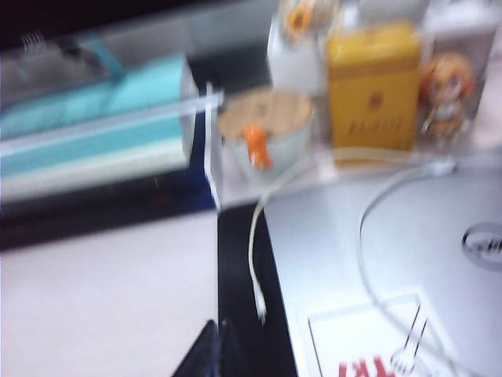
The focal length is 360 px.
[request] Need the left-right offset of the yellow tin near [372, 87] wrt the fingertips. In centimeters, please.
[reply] Right: 11.6 centimeters.
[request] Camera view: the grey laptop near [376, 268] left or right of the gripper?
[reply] Right.
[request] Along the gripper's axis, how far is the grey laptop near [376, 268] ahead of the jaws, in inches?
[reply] 5.6 inches.
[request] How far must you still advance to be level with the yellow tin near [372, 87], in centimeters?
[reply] 28.4 centimeters.
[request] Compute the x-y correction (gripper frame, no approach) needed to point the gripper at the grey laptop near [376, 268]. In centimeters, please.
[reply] Right: 9.9 centimeters; down: 11.5 centimeters.
